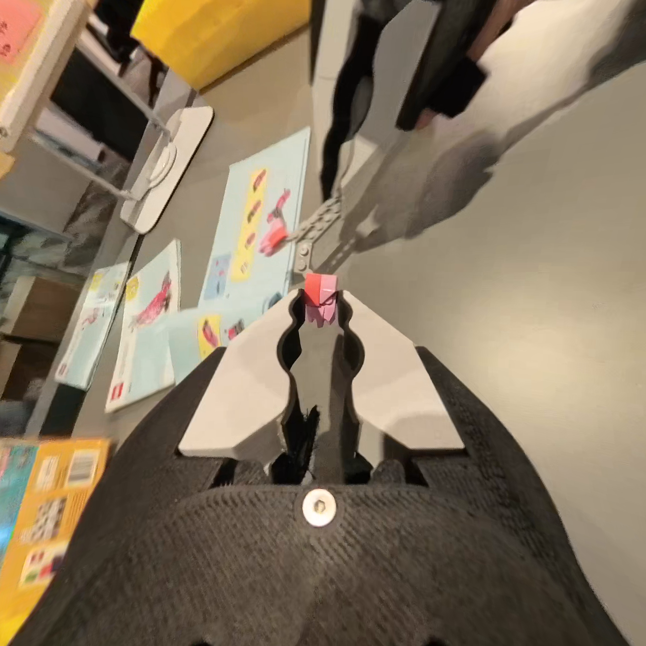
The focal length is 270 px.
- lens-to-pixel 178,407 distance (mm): 73
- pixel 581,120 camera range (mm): 163
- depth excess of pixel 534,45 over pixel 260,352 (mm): 97
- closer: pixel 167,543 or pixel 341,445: pixel 167,543
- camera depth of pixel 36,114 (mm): 329
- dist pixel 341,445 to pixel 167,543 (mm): 152
